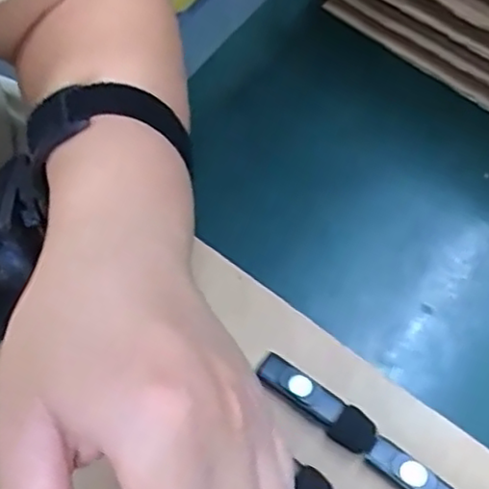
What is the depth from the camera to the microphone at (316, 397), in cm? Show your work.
Edges: (264, 359), (373, 446)
Actual span parallel to the image plane ≈ 6.7 cm
Span in the image = √((373 − 264)² + (446 − 359)²) = 139 px
Focal length ≈ 640 px
Distance = focal length × actual span ÷ span in the image = 640 × 6.7 ÷ 139 = 30.8 cm
